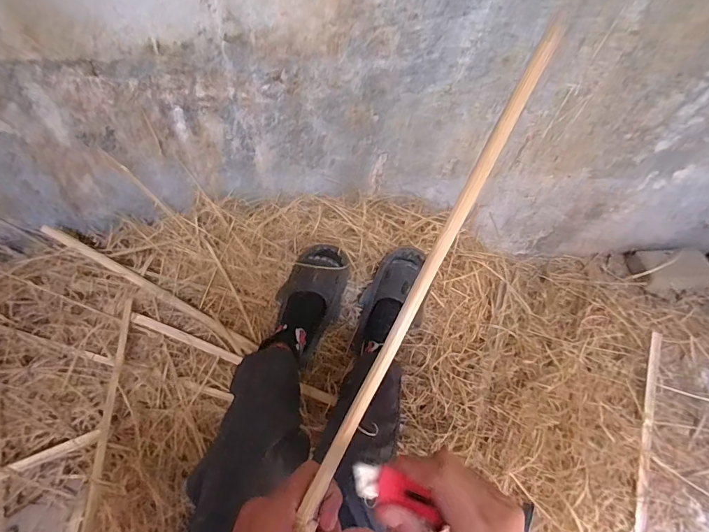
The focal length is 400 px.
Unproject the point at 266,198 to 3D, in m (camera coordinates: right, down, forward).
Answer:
(-0.214, -0.162, 0.937)

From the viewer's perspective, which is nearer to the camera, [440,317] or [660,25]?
[660,25]

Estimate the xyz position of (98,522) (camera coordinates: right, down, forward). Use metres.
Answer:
(-0.443, 0.442, 0.659)

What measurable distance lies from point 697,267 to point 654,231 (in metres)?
0.162

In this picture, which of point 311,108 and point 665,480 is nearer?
point 311,108

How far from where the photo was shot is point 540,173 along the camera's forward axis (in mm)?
948

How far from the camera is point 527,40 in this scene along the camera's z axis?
69.8 centimetres

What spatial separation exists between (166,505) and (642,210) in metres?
1.304

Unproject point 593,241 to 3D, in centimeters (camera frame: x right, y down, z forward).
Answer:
(68.4, -7.1, 119.2)

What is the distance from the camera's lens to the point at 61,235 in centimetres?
89.2

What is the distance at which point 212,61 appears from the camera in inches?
26.67

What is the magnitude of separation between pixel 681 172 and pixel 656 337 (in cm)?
40.9

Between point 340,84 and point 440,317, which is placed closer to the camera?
point 340,84

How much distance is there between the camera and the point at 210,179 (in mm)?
888

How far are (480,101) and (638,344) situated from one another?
75.6 cm

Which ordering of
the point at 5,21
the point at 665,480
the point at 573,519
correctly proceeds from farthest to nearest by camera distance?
the point at 665,480
the point at 573,519
the point at 5,21

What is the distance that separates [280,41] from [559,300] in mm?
947

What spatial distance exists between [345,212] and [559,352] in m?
0.619

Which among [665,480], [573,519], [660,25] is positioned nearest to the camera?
[660,25]

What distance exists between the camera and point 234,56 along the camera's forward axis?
67.5cm

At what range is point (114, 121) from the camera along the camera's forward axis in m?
0.748

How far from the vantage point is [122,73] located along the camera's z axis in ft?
2.215

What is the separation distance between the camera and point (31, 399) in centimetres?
80.0
